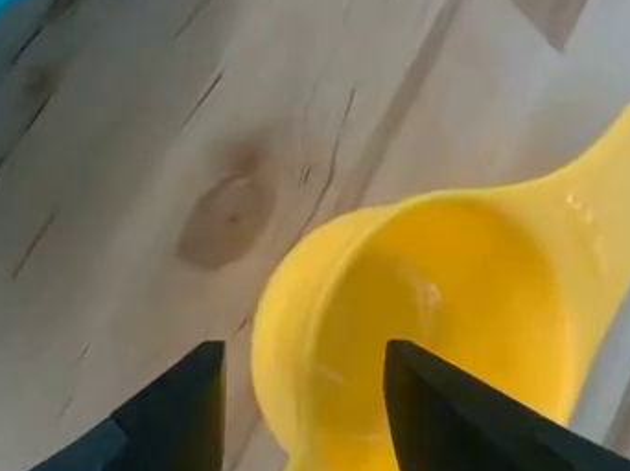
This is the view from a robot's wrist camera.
The distance between the lens and the yellow measuring cup @ <485, 298> is 14.2 cm.
In this image, the yellow measuring cup @ <485, 298> sits on the gripper's right.
